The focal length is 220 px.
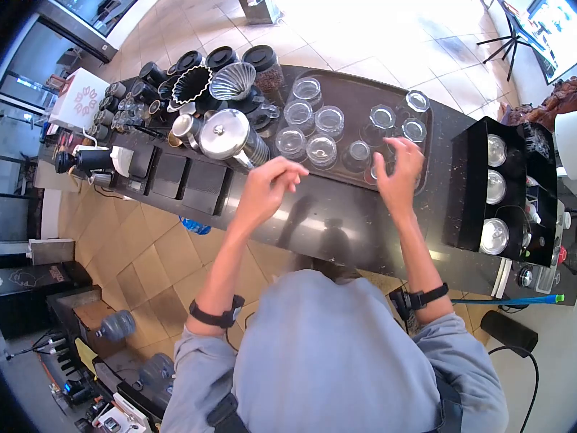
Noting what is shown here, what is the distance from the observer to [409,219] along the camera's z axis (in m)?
0.38

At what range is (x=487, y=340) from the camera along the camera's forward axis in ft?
3.66

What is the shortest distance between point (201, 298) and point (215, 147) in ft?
1.00

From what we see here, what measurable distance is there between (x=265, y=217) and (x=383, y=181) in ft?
0.74

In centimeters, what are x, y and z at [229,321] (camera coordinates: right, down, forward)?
(-11.3, 19.4, 37.3)

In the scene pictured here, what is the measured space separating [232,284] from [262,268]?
45.97 inches

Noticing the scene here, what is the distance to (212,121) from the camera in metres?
0.44

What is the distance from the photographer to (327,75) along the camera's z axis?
623 millimetres

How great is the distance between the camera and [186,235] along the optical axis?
1.70 metres

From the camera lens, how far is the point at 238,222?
34.4cm

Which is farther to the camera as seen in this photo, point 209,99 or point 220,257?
point 209,99

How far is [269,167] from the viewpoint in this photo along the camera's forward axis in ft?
1.12

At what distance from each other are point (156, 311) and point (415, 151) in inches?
96.06

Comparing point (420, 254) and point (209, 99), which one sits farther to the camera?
point (209, 99)

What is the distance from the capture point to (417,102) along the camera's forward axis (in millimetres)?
466

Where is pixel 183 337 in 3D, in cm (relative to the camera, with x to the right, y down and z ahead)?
(-18.3, 20.6, 31.0)

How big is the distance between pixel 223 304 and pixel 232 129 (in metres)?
0.34

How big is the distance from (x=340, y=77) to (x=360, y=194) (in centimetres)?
43.1

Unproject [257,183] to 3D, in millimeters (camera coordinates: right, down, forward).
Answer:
(-47, -50, 331)

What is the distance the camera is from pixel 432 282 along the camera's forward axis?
0.36 m
